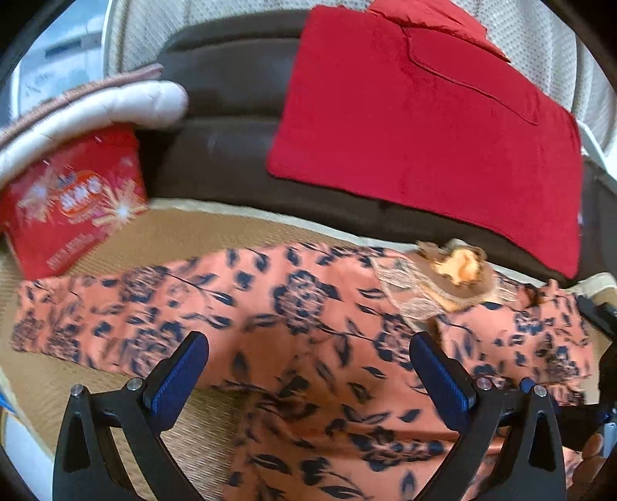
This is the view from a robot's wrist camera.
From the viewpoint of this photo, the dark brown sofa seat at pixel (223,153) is 37.8cm away.
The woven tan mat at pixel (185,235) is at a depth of 28.7cm.
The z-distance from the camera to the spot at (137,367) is 14.4cm.
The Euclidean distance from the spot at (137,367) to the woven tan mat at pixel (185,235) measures 19.0cm.
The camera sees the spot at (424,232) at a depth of 38.3cm.
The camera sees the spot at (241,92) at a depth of 37.7cm.
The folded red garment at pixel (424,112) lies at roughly 33.0cm from the camera.
